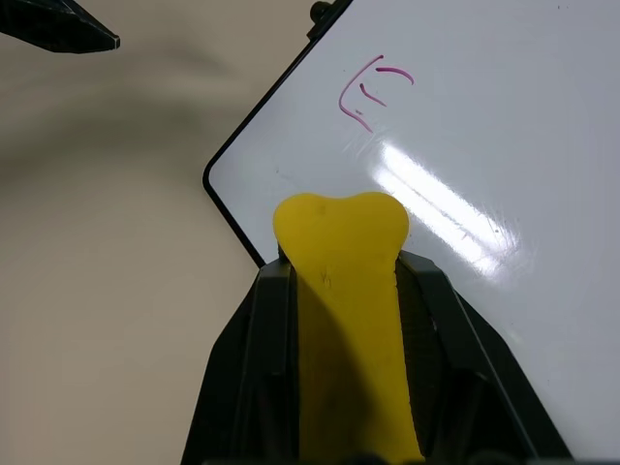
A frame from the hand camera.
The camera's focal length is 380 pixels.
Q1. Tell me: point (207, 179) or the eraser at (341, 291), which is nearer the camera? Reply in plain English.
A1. Looks like the eraser at (341, 291).

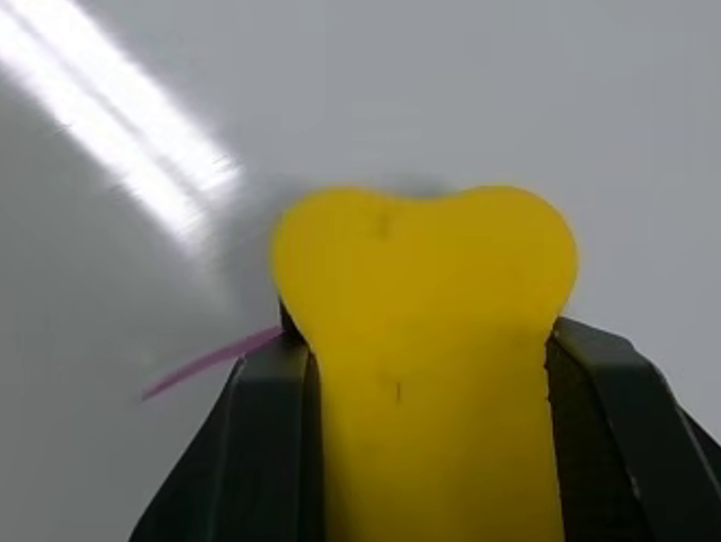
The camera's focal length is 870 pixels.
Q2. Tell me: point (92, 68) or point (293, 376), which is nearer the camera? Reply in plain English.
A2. Looks like point (293, 376).

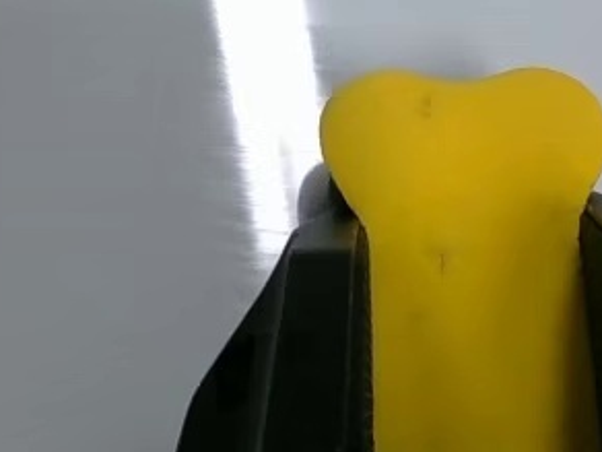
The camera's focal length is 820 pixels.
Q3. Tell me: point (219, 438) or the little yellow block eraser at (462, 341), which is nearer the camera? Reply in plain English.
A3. Looks like point (219, 438).

